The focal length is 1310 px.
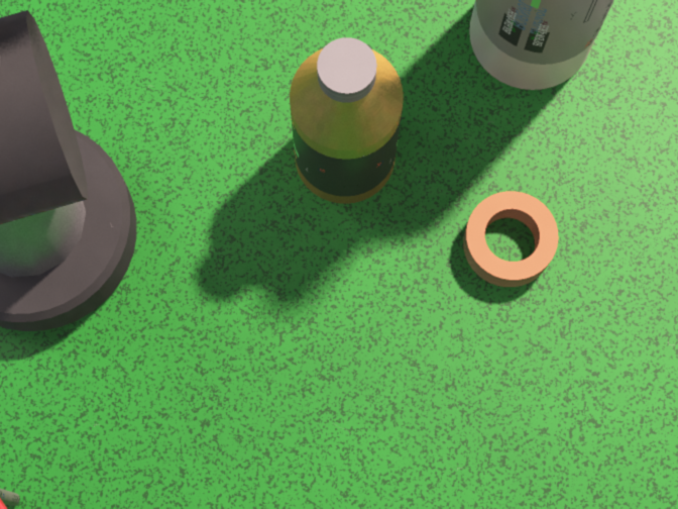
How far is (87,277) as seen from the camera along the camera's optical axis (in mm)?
740

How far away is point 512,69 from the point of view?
0.784m

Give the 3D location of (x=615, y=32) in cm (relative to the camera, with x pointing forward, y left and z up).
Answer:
(81.6, -17.2, 13.7)

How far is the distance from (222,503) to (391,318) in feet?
0.476

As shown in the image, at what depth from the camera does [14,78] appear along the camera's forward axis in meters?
0.572

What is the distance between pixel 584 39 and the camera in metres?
0.748

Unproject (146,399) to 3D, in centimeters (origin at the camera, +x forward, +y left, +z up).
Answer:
(75.8, 11.2, -8.4)

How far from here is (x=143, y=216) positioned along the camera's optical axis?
0.786 metres

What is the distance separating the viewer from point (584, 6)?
69.5 centimetres

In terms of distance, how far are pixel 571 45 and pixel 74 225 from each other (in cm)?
29.9

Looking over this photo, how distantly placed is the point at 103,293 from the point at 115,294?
19 millimetres

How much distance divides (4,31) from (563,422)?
0.382 metres

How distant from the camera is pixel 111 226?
0.748 metres

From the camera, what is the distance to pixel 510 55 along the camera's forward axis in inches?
30.19

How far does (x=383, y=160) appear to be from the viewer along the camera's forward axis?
736 millimetres

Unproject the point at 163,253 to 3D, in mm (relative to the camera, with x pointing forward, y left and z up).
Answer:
(780, 105, 0)
